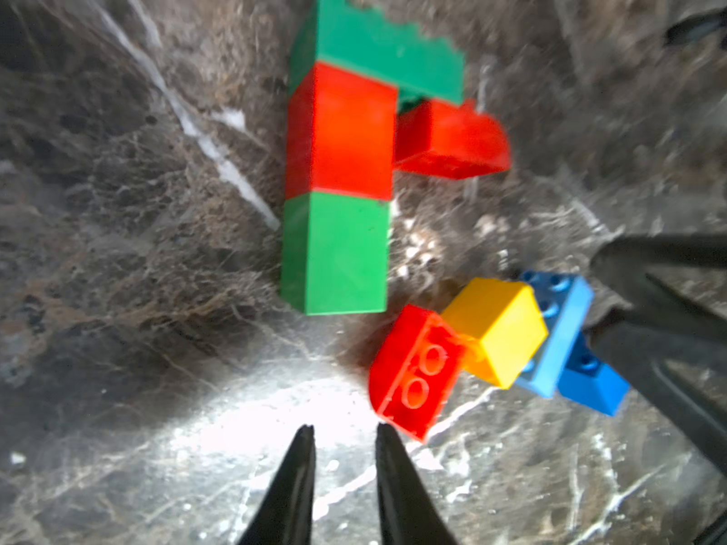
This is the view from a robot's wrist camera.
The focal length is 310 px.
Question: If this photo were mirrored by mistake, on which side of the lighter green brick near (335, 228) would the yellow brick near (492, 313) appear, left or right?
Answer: left

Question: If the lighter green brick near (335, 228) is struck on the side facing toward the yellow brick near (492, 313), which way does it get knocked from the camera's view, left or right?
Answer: left

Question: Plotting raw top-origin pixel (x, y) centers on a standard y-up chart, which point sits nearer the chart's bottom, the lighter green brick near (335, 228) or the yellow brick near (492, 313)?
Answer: the lighter green brick

